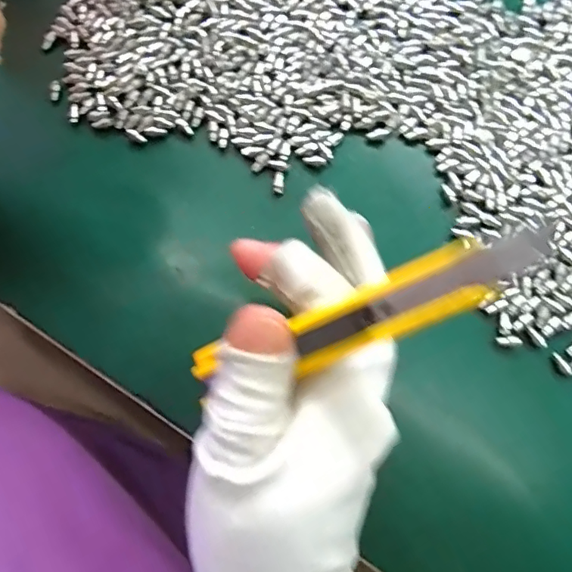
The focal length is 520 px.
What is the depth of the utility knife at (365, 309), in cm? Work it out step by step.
Opposite edges: (193, 378), (554, 227)
Real size parallel to the image plane ~ 11.4 cm
Size in pixels = sqrt((554 - 193)**2 + (378 - 227)**2) = 391 px
Distance = focal length * real size / size in pixels = 520 * 11.4 / 391 = 15.2 cm
